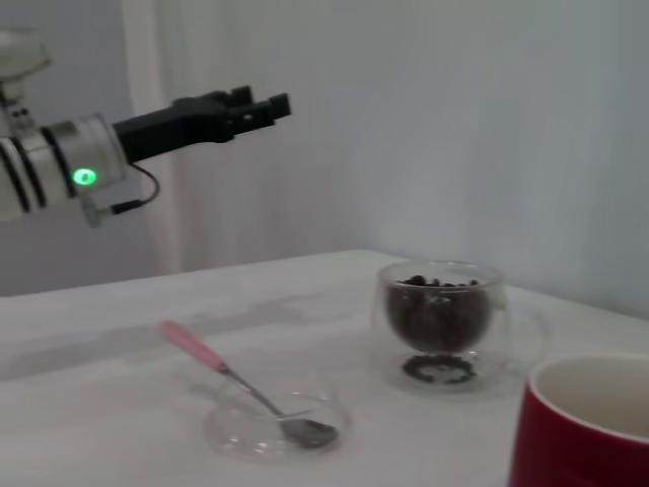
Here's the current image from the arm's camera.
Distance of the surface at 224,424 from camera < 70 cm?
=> yes
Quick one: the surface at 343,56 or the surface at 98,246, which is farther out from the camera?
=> the surface at 98,246
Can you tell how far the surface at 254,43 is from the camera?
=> 105.7 cm
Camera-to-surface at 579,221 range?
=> 62.2 cm
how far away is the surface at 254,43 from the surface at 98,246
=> 76.7 cm
